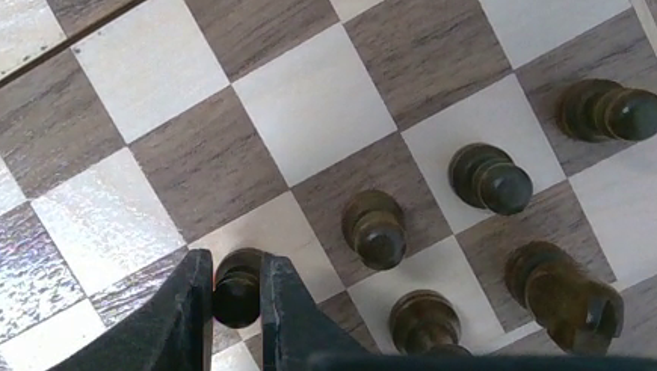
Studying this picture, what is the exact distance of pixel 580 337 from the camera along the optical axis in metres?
0.136

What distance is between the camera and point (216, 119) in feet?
0.533

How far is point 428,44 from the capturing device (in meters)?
0.161

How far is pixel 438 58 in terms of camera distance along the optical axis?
0.161 meters

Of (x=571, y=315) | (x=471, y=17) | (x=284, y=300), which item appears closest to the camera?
(x=284, y=300)

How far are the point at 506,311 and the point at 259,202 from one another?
6.9 centimetres

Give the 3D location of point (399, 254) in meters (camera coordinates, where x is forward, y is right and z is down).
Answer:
(0.143, 0.015, 0.015)

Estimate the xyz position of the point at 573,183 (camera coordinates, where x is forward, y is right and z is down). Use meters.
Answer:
(0.168, 0.060, -0.001)

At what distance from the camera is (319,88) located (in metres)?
0.162

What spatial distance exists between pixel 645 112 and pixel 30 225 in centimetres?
14.7

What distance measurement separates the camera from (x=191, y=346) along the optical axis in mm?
102

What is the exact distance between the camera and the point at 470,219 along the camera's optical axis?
16.8cm

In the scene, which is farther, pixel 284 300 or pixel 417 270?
pixel 417 270

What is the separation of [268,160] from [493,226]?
5.9 centimetres

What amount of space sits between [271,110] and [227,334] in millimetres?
60

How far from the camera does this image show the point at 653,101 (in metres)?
0.138

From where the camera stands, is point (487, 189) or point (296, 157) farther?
point (296, 157)

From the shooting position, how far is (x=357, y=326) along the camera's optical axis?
172mm

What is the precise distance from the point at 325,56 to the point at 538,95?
0.172ft

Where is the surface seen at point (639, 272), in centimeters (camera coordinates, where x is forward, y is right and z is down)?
(17.2, 7.8, 2.2)

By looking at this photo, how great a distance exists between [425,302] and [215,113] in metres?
0.070

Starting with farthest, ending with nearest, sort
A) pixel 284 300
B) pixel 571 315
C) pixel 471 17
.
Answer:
pixel 471 17
pixel 571 315
pixel 284 300

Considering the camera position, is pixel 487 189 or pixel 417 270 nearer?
pixel 487 189
